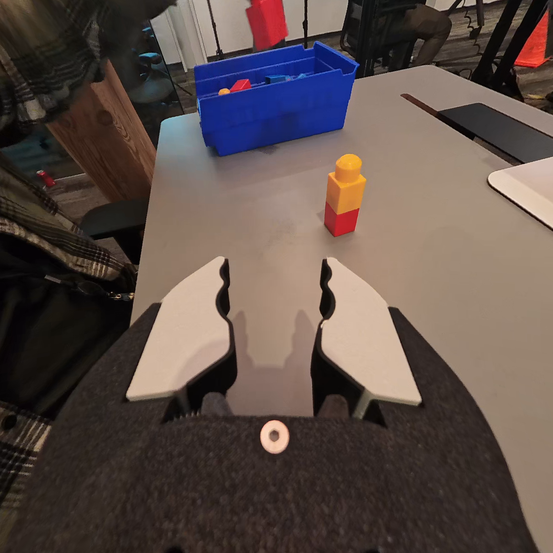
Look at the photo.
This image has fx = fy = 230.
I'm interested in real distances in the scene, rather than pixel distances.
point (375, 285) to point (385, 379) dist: 22 cm
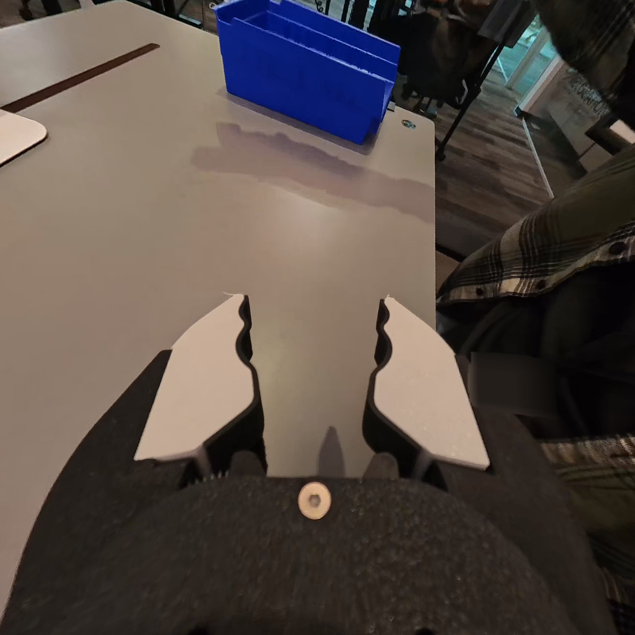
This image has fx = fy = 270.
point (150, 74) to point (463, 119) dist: 335 cm
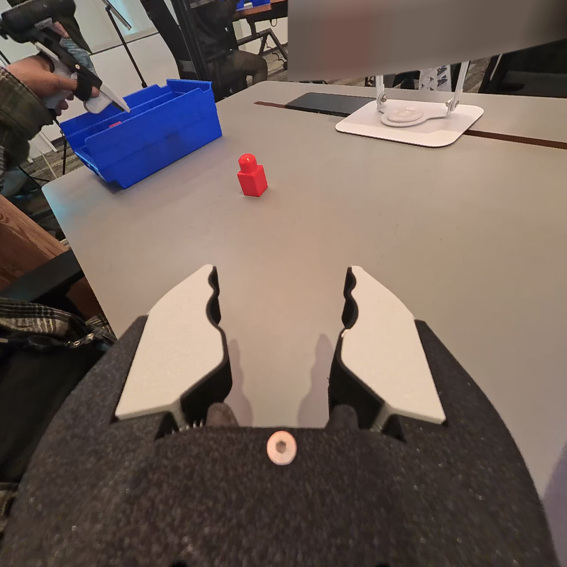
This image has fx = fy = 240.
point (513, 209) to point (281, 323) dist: 30 cm
